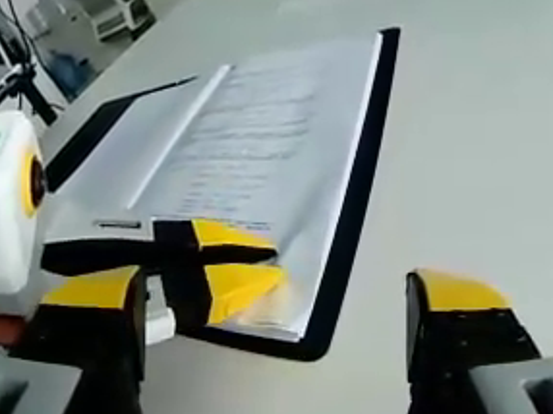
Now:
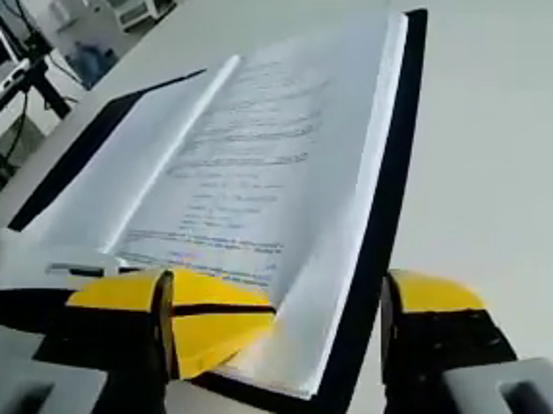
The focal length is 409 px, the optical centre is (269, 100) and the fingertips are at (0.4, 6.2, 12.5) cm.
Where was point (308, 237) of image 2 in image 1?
[295, 219]
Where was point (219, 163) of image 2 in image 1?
[213, 157]
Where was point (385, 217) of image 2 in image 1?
[356, 205]
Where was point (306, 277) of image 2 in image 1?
[293, 250]
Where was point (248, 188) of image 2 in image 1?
[240, 178]
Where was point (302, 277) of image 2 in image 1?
[290, 250]
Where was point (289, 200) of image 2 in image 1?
[277, 189]
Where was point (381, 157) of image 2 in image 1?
[354, 156]
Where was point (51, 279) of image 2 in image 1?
[103, 231]
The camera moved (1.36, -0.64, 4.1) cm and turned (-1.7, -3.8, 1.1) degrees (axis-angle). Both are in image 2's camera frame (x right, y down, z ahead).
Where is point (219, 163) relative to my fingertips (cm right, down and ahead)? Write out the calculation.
Same point in image 1: (213, 157)
Lens distortion: small
Without the rotation = (213, 157) rotated by (1.7, 3.8, -1.1) degrees = (242, 145)
Disparity in x = 242 - 219 = 23 px
Pixels from centre = 242 - 269 = -27 px
Depth = (focal length × move right - pixels from centre × move ahead) / disparity = (409 × 1.36 - (-27) × 4.1) / 23 = (556.24 - (-110.7)) / 23 = 666.94 / 23 = 29.0 cm
Right of the camera = (x - centre x) × depth / focal length = (219 - 269) × 29.0 / 409 = -3.5 cm
Down from the camera = (y - centre y) × depth / focal length = (163 - 100) × 29.0 / 409 = 4.5 cm
From the fingertips = (right, down, depth) - fingertips = (-3.5, 4.5, 29.0) - (0.4, 6.2, 12.5) = (-3.9, -1.7, 16.5) cm
Would closing now pinch that exact spot? no
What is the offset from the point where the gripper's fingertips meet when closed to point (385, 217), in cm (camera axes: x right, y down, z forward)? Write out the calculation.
Same point in image 1: (356, 205)
Lens distortion: too large to triangulate
Depth by eye ≈ 18.8 cm
Right of the camera ≈ 5.7 cm
Down from the camera ≈ 5.7 cm
From the fingertips = (right, down, depth) - fingertips = (5.7, 5.7, 18.8) - (0.4, 6.2, 12.5) = (5.3, -0.5, 6.3) cm
Would closing now pinch that exact spot? no
